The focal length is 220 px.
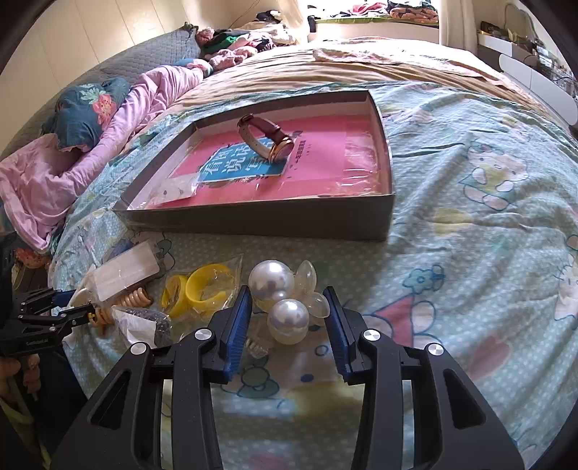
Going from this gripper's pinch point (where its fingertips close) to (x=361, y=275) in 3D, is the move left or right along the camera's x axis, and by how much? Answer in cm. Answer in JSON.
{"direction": "right", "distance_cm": 4.7}

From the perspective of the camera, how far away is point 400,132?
0.213m

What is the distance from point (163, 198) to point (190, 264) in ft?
0.373

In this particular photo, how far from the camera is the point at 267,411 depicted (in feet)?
0.284

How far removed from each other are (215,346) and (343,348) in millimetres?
47

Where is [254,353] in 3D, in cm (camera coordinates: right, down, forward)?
(-1.8, 6.4, 11.1)

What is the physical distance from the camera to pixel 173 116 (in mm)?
600

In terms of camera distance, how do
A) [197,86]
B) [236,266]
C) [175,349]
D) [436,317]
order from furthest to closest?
[197,86], [236,266], [436,317], [175,349]

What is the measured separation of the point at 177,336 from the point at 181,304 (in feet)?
0.076

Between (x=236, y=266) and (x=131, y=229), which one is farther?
(x=131, y=229)

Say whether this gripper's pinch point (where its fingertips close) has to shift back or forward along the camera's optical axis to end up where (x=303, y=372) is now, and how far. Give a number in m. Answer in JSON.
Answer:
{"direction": "back", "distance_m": 0.021}

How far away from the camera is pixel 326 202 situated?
0.421 feet

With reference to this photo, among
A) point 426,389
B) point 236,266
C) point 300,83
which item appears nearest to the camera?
point 426,389

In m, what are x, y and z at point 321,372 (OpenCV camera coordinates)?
(0.019, 0.075, 0.106)

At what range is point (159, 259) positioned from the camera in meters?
0.195

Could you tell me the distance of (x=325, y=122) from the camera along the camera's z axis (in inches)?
10.71

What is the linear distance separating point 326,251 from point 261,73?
79.6cm

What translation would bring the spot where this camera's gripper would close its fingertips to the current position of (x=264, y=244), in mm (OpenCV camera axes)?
(-19, -31, 43)

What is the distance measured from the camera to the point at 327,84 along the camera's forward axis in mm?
368

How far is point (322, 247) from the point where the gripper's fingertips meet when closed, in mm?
48

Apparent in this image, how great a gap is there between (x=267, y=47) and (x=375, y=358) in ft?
7.348

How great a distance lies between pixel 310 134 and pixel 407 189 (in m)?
0.145

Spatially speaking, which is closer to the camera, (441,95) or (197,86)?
(441,95)

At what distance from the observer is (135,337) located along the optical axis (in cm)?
11.5

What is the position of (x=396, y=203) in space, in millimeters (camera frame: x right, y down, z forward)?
(88, -28, 161)

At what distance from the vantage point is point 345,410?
8.2cm
